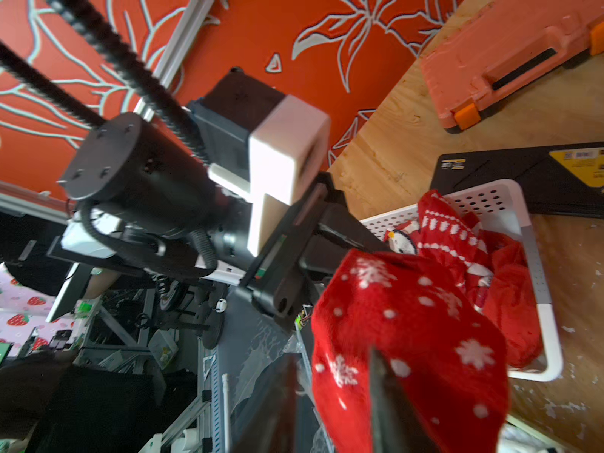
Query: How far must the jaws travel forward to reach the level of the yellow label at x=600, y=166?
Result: Something like 0.243 metres.
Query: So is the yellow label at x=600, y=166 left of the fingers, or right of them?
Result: Right, judging by the image.
